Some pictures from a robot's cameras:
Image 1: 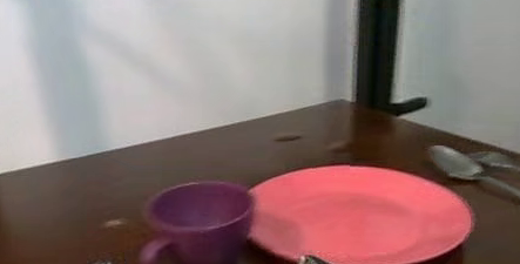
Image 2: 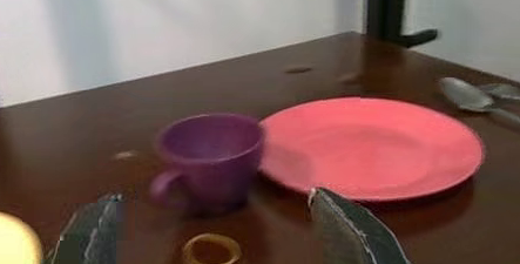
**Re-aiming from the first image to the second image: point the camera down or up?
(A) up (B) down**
B

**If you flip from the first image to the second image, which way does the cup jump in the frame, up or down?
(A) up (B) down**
A

